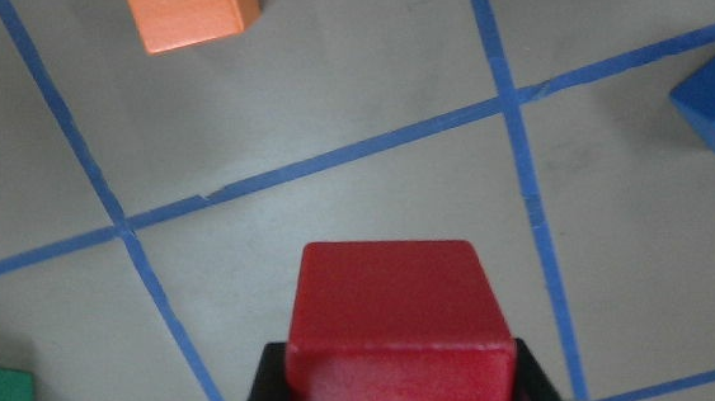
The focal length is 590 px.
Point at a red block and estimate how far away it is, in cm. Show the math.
Location: (401, 350)
Edge pixels: (287, 352), (514, 352)
Size in the image = 514 - 287 = 227 px
Real size ≈ 4.8 cm
Distance = focal length * real size / size in the image = 590 * 4.8 / 227 = 12.5 cm
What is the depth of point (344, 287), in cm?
14.2
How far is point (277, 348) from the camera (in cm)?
15.2
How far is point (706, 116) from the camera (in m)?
0.294
